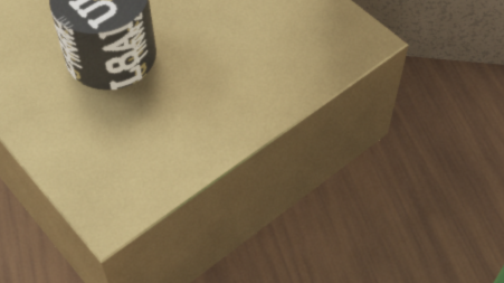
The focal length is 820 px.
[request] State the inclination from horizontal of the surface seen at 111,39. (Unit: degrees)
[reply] 90°
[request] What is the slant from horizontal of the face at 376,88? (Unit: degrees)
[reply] 90°
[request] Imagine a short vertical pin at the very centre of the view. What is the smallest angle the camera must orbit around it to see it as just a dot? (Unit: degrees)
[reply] 35°
